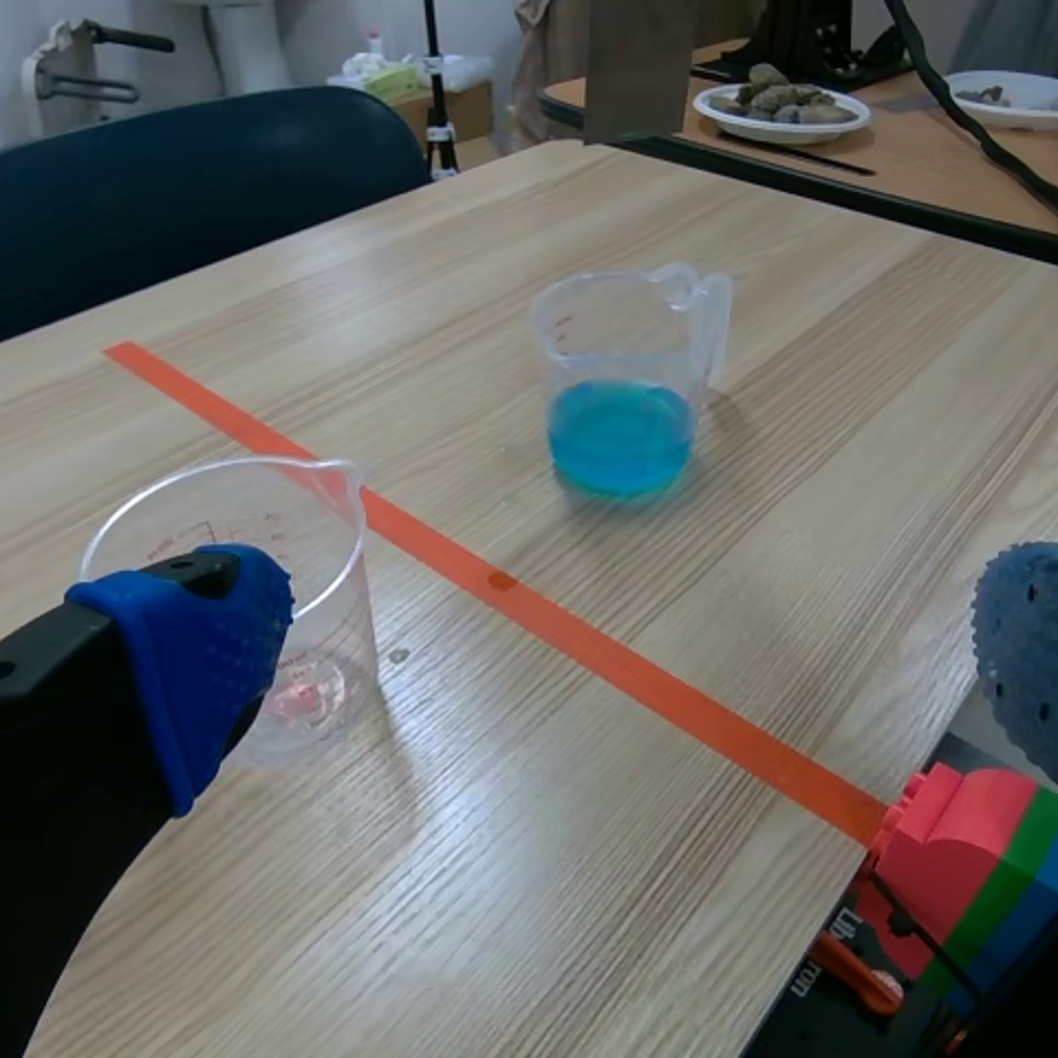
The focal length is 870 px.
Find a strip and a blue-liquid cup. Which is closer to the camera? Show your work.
Strip: at (838, 803), depth ~ 31.1 cm
Blue-liquid cup: at (638, 402), depth ~ 40.5 cm
Depths: 31.1 < 40.5
Answer: strip
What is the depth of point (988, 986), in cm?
28.3
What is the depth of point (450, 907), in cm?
28.4
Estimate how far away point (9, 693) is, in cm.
7.2
